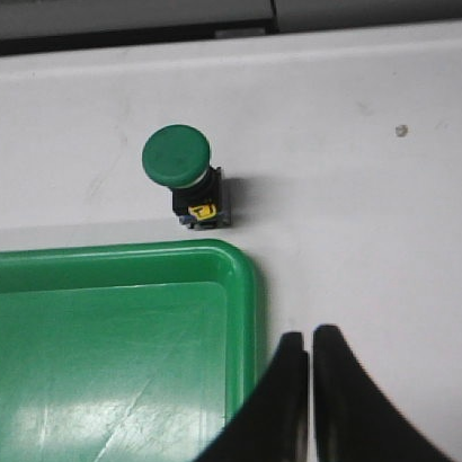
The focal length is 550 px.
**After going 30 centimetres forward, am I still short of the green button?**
no

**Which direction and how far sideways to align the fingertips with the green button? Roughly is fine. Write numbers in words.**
left by seven centimetres

